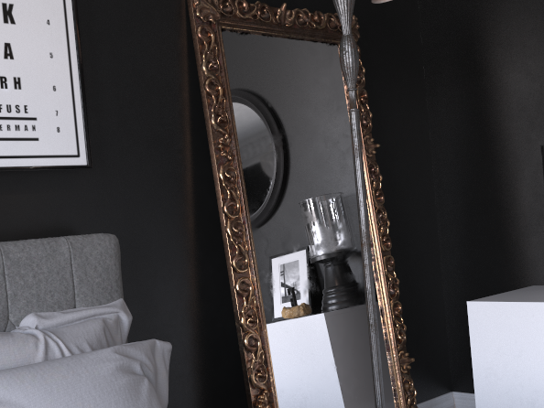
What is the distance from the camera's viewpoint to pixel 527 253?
12.8ft

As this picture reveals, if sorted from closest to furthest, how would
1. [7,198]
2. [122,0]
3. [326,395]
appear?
[7,198] → [122,0] → [326,395]

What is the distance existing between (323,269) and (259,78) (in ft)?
2.73

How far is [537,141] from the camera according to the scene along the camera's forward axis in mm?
3853

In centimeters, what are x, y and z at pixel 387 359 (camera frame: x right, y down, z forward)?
(51, 69, 360)

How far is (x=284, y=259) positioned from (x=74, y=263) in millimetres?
998

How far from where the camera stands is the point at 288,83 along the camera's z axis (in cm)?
344

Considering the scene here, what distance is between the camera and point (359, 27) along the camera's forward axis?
3.90m

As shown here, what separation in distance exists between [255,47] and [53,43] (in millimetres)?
954

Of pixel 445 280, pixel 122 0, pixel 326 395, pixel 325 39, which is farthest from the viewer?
pixel 445 280

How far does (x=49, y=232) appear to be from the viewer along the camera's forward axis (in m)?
2.63

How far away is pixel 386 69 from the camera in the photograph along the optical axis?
4.02 metres

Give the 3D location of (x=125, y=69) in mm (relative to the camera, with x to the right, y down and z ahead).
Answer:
(-525, -485, 2908)

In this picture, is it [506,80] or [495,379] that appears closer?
[495,379]

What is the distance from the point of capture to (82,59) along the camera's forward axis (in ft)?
9.11

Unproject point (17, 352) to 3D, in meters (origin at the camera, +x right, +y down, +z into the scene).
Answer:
(-0.68, 0.40, 2.12)

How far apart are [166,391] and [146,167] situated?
95 cm

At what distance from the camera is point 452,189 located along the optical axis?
4.17m

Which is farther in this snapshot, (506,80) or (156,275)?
(506,80)

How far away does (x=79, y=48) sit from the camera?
2705 mm

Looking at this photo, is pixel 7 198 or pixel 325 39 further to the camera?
pixel 325 39

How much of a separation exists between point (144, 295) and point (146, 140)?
0.57 metres

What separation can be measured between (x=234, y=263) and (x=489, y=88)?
5.64 feet
